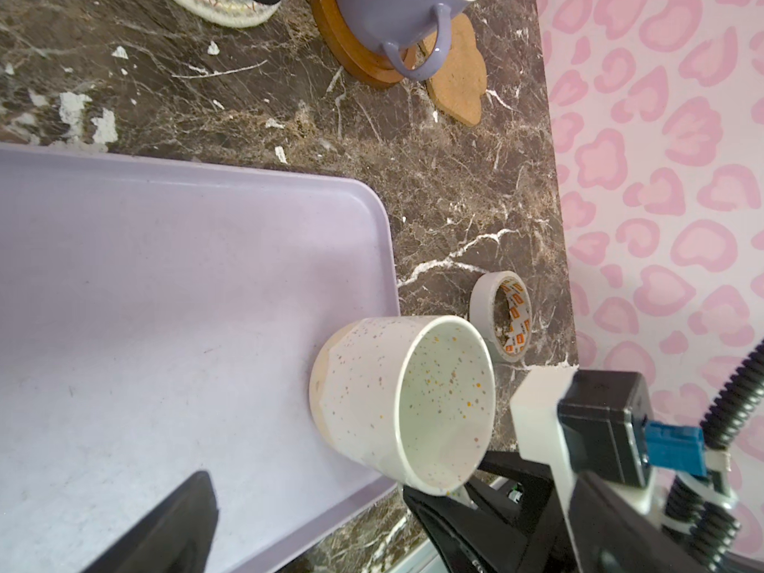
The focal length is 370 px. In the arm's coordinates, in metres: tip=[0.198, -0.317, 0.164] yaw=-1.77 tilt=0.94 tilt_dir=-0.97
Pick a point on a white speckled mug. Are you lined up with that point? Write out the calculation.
White speckled mug: at (401, 376)
Spot straight below the gripper: (189, 415)
Error right in the picture ≈ 0.063 m
Error up in the picture ≈ 0.021 m
Picture right, in the arm's axes = (cos(yaw), sin(yaw)) = (cos(-1.77), sin(-1.77)) = (-0.198, -0.980)
Picture up, in the arm's axes = (-sin(yaw), cos(yaw)) = (0.980, -0.198)
Move = error right * picture right + error up * picture up = 0.063 * (-0.198, -0.980) + 0.021 * (0.980, -0.198) = (0.008, -0.066) m
Target = tip + move = (0.198, -0.317) + (0.008, -0.066) = (0.206, -0.383) m
Distance to move = sqrt(0.008^2 + (-0.066)^2) = 0.066 m
Lined up (within 0.02 m)? 0.066 >= 0.02, so no
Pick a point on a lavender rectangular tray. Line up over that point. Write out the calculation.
Lavender rectangular tray: at (109, 304)
Spot straight below the gripper: (189, 415)
Error right in the picture ≈ -0.040 m
Error up in the picture ≈ 0.054 m
Picture right, in the arm's axes = (cos(yaw), sin(yaw)) = (cos(-1.77), sin(-1.77)) = (-0.198, -0.980)
Picture up, in the arm's axes = (-sin(yaw), cos(yaw)) = (0.980, -0.198)
Move = error right * picture right + error up * picture up = -0.040 * (-0.198, -0.980) + 0.054 * (0.980, -0.198) = (0.061, 0.029) m
Target = tip + move = (0.198, -0.317) + (0.061, 0.029) = (0.259, -0.288) m
Distance to move = sqrt(0.061^2 + 0.029^2) = 0.068 m
Lined up before the move (within 0.02 m)? 0.068 >= 0.02, so no
